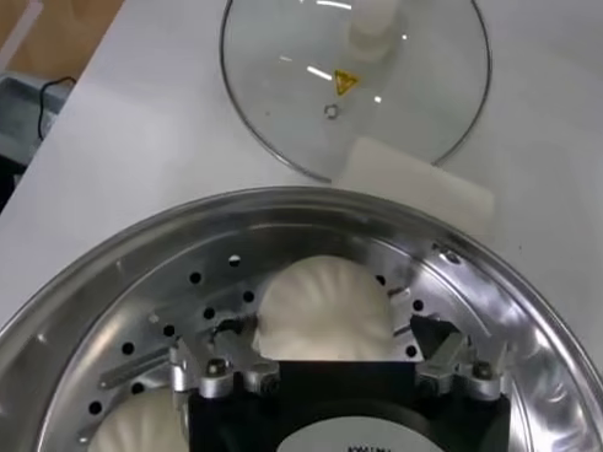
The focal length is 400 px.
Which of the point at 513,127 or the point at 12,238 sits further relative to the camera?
the point at 513,127

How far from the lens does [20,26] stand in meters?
1.20

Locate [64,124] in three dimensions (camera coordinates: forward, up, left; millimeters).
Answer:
(403, 100, 233)

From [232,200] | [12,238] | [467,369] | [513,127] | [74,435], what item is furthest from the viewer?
[513,127]

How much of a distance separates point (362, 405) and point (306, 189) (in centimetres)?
9.0

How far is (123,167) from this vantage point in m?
0.40

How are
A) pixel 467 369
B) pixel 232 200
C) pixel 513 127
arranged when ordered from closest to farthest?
pixel 467 369, pixel 232 200, pixel 513 127

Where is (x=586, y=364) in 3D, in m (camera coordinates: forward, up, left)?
(0.169, -0.060, -0.125)

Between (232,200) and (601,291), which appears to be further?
(601,291)

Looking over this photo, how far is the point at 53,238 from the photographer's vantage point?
0.39 m

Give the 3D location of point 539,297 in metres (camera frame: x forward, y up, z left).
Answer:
(0.173, -0.032, -0.106)

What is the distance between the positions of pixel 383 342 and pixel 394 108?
286 mm

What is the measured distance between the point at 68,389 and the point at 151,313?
0.06 meters

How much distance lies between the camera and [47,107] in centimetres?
98.5

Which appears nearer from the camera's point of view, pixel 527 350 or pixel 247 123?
pixel 527 350

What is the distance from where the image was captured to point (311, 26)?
1.392 feet

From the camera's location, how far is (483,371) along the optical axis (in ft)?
0.50

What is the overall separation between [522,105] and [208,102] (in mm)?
333

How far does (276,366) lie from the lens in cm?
15.5

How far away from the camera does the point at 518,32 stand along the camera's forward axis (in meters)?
0.43

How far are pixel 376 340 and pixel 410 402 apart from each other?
5.3cm

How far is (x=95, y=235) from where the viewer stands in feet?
1.27

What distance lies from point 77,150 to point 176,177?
99 mm
